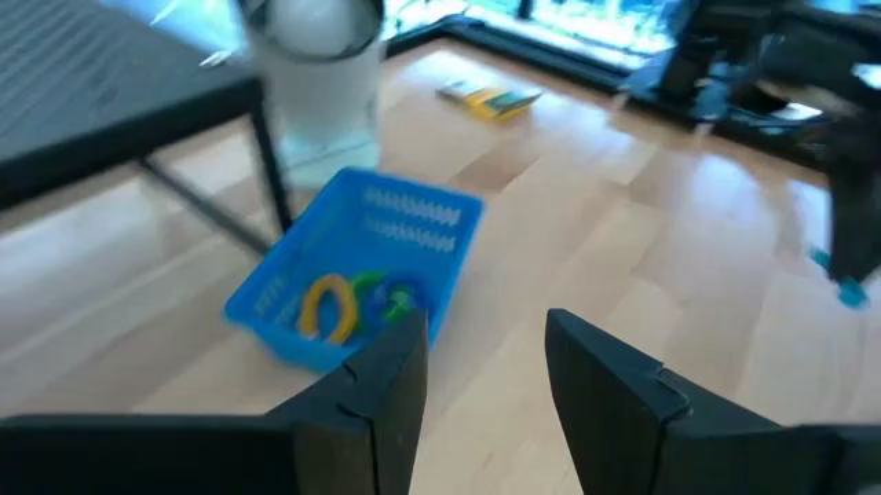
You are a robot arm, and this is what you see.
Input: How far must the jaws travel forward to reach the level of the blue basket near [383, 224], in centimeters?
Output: 24.7 centimeters.
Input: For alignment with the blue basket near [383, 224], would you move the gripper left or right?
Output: Left.
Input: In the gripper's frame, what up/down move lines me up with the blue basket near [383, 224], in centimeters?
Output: Down 4.6 centimeters.
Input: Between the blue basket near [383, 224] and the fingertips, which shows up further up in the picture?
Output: The blue basket near [383, 224].
